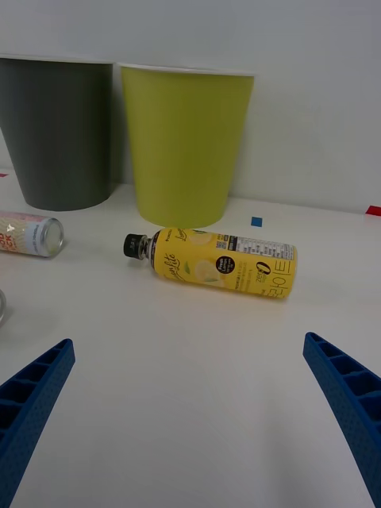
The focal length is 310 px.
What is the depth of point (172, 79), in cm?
37.9
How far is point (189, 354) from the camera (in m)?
0.299
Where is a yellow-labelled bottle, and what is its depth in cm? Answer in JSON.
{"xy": [226, 262], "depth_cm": 34.9}
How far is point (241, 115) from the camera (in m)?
0.443
